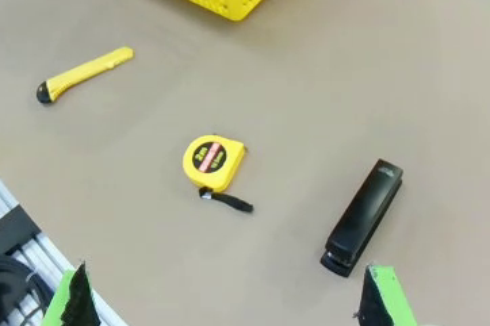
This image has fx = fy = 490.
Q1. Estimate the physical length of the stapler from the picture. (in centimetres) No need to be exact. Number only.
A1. 12

